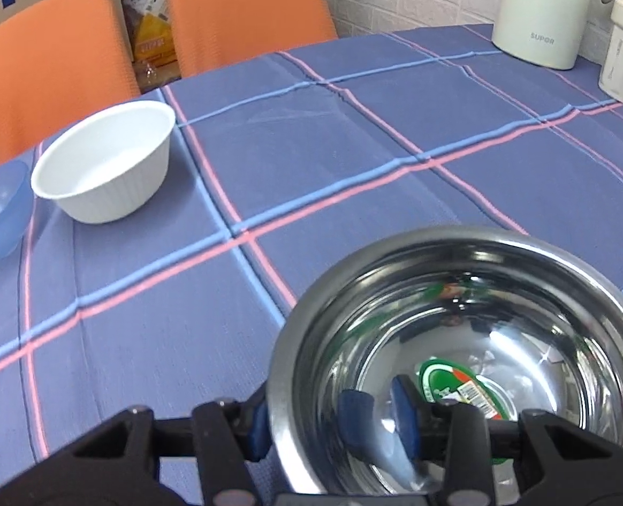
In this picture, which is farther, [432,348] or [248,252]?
[248,252]

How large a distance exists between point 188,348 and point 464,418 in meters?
0.14

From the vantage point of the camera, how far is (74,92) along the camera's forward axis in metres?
0.65

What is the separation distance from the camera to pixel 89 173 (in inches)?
10.90

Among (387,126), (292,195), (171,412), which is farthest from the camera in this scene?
(387,126)

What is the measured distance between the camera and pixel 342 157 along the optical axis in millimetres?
283

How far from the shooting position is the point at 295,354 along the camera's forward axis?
0.12 meters

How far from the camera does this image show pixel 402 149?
28.8 cm

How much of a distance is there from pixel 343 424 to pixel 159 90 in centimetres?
40.8

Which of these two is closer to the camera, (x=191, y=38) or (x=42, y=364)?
(x=42, y=364)

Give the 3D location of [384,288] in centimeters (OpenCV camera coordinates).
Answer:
(2.7, 1.3, 14.5)

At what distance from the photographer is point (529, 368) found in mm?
139

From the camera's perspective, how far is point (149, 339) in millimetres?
192

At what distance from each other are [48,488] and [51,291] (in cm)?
20.7

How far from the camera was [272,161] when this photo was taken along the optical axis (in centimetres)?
28.5

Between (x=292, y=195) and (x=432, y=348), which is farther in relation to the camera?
(x=292, y=195)

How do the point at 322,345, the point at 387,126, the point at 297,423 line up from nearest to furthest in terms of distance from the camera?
the point at 297,423 < the point at 322,345 < the point at 387,126

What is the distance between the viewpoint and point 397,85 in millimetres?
365

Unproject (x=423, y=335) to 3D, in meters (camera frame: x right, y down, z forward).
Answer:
(0.044, 0.032, 0.151)

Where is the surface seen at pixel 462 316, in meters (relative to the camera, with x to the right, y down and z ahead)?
(0.062, 0.025, 0.153)

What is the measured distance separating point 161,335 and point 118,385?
0.04 meters

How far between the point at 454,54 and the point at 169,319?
1.450ft

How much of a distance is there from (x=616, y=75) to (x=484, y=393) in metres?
0.48
